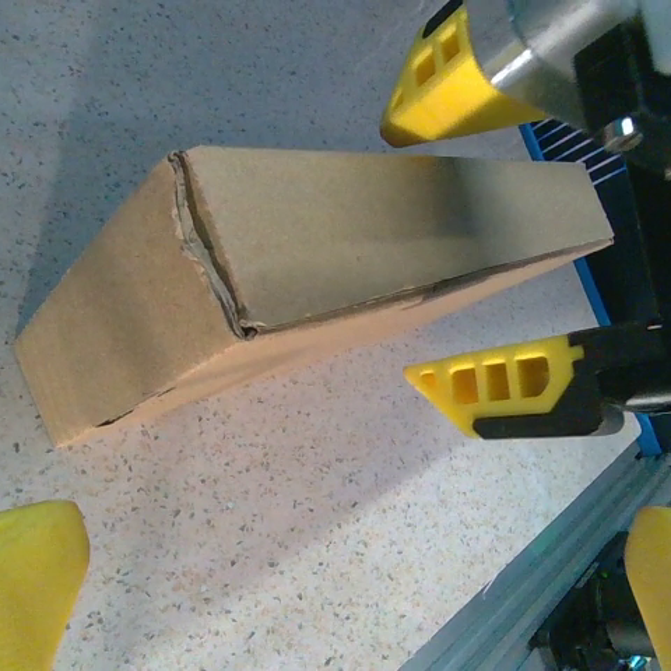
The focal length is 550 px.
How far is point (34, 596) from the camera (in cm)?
8.0
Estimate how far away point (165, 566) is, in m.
0.25
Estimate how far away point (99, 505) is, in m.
0.24
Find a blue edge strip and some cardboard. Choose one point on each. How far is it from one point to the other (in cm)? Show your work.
Blue edge strip: at (649, 446), depth ~ 70.6 cm
Cardboard: at (249, 264), depth ~ 13.2 cm
Offset across the image ~ 45.0 cm
Depth offset = 70.6 - 13.2 = 57.4 cm
Total distance = sqrt(offset across the image**2 + depth offset**2) = sqrt(45.0**2 + 57.4**2) = 72.9 cm
